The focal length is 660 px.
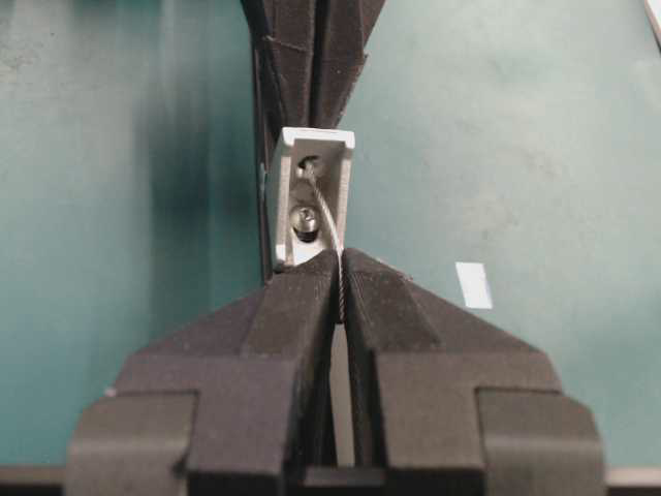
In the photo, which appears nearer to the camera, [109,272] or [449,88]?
[109,272]

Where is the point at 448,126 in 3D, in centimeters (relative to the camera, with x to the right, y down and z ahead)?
(5.2, -4.8, 26.7)

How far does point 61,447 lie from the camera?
12.6 centimetres

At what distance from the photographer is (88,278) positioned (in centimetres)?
19.8

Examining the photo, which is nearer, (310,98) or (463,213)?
(310,98)

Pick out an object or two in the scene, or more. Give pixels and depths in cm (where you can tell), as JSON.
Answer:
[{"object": "thin silvery wire", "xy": [327, 215]}, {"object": "fitting", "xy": [290, 196], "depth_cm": 18.0}]

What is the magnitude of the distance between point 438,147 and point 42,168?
0.477 ft

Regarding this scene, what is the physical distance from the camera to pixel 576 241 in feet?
0.828

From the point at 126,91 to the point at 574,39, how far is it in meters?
0.212

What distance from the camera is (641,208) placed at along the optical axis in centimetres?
26.9

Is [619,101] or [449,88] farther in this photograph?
[619,101]

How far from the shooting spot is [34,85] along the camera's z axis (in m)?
0.228

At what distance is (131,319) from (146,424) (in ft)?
0.234

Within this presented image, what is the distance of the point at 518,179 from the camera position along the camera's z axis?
0.857 ft

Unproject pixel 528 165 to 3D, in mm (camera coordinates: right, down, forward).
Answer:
(85, -32, 266)

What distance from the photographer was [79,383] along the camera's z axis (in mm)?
108

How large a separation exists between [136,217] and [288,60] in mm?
82

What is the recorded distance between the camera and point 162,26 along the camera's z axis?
0.255 meters
